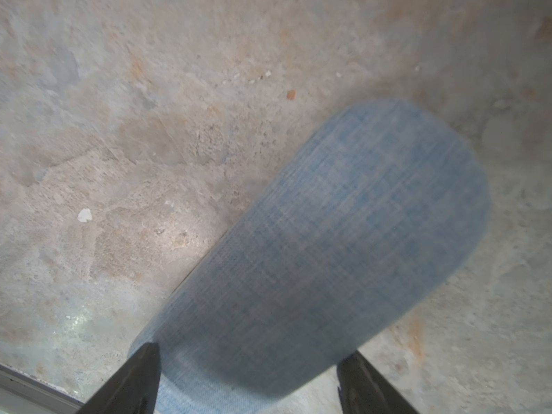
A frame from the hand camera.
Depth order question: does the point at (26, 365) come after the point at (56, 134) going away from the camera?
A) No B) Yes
B
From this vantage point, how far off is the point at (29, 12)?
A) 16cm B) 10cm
B
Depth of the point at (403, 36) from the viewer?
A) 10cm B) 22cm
A
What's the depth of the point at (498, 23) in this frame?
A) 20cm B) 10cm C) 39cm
B
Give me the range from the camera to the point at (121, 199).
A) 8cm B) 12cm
B
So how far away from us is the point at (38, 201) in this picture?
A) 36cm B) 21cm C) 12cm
C
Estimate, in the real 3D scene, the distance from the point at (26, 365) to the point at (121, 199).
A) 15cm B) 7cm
A
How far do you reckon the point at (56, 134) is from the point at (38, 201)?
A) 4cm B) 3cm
A
